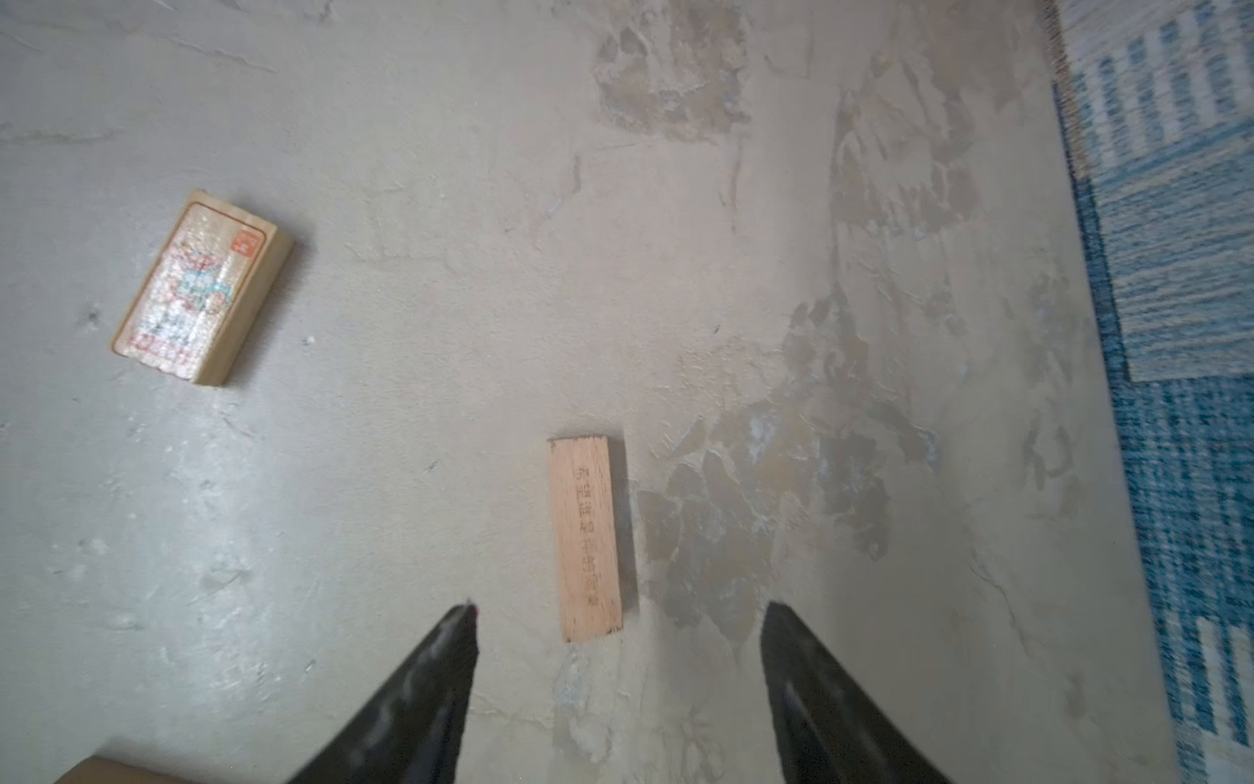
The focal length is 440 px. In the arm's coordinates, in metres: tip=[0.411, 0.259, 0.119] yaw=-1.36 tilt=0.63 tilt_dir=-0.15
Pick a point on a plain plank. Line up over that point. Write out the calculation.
Plain plank: pixel (587, 536)
Where the gripper would land: (560, 546)
Gap right in the image ≈ 0.011 m
Gap up in the image ≈ 0.003 m
Image right, in the arm's axes = (cos(yaw), sin(yaw)) = (cos(-1.36), sin(-1.36)) = (0.209, -0.978)
Image up, in the arm's axes = (-sin(yaw), cos(yaw)) = (0.978, 0.209)
Move = gap right × image right + gap up × image up = 0.011 × (0.209, -0.978) + 0.003 × (0.978, 0.209) = (0.005, -0.010) m
New position = tip + move = (0.411, 0.259) + (0.005, -0.010) = (0.416, 0.249) m
Length of the move = √(0.005² + (-0.010)²) = 0.011 m
Lined up to begin with (within 0.02 m)? 0.011 < 0.02, so yes
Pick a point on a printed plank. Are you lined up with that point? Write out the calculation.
Printed plank: pixel (203, 288)
Where the gripper would land: (560, 546)
Gap right in the image ≈ -0.127 m
Gap up in the image ≈ 0.089 m
Image right, in the arm's axes = (cos(yaw), sin(yaw)) = (cos(-1.36), sin(-1.36)) = (0.209, -0.978)
Image up, in the arm's axes = (-sin(yaw), cos(yaw)) = (0.978, 0.209)
Move = gap right × image right + gap up × image up = -0.127 × (0.209, -0.978) + 0.089 × (0.978, 0.209) = (0.060, 0.143) m
New position = tip + move = (0.411, 0.259) + (0.060, 0.143) = (0.471, 0.402) m
Length of the move = √(0.060² + 0.143²) = 0.155 m
Lined up (within 0.02 m)? 0.155 ≥ 0.02, so no
